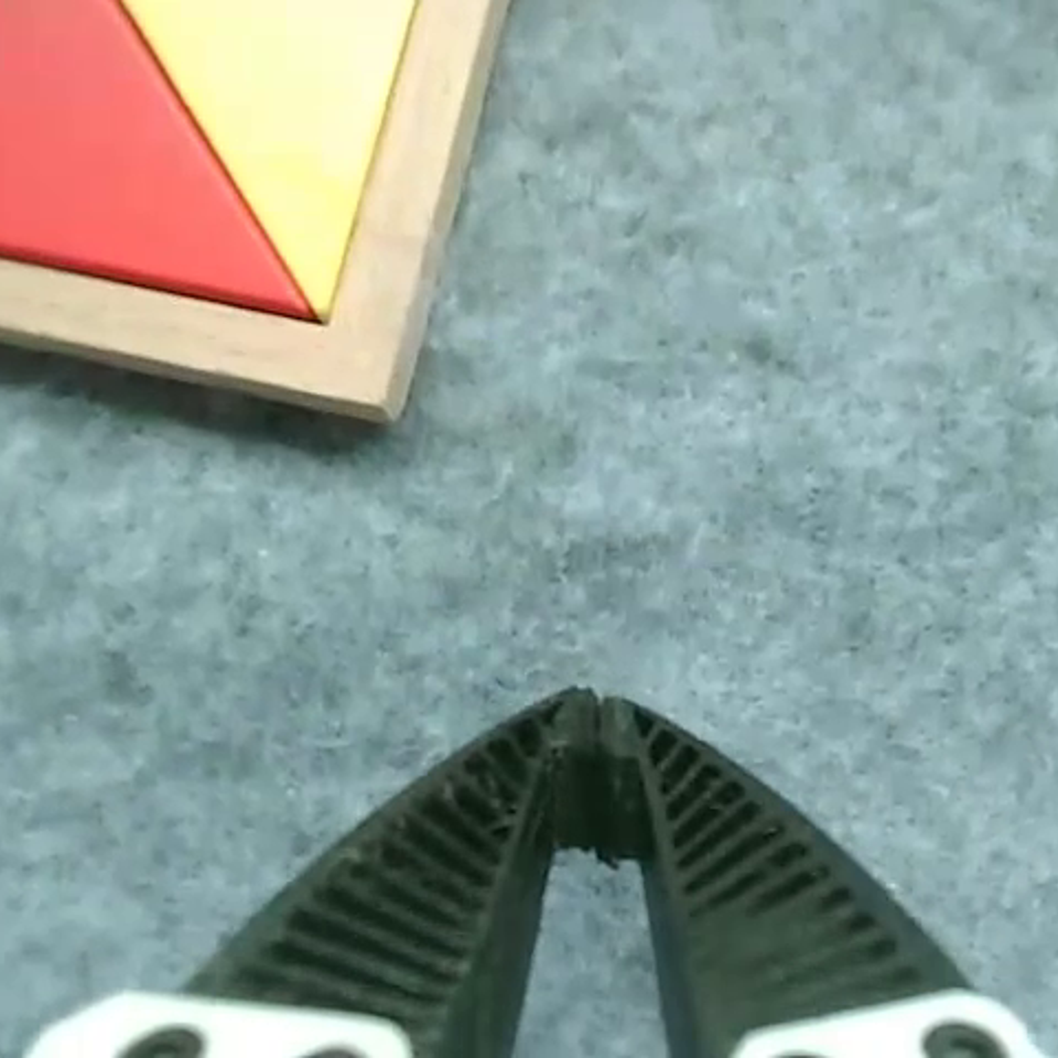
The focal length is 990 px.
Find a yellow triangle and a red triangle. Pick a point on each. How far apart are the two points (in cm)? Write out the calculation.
Yellow triangle: pixel (283, 82), depth ≈ 14.0 cm
Red triangle: pixel (73, 166), depth ≈ 13.7 cm
Difference across the image ≈ 3.1 cm
Depth difference = 14.0 - 13.7 = 0.3 cm
Total distance = √(difference across the image² + depth difference²) = √(3.1² + 0.3²) = 3.1 cm
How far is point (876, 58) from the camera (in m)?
0.152
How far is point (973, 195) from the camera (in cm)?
14.9
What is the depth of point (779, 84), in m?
0.151
